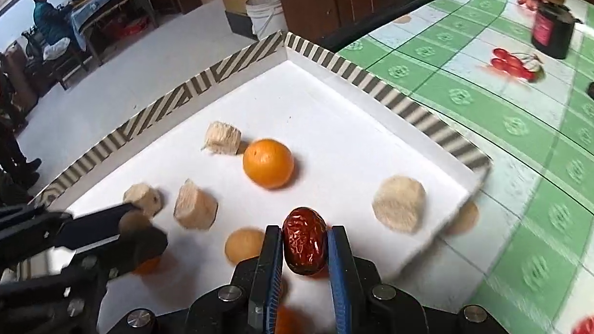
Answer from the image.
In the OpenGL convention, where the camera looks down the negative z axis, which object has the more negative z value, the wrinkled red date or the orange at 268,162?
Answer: the orange
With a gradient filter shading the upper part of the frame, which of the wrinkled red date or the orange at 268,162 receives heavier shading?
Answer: the orange
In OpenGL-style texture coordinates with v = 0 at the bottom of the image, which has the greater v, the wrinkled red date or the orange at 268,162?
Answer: the orange
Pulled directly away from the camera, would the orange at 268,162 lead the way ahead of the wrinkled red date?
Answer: yes
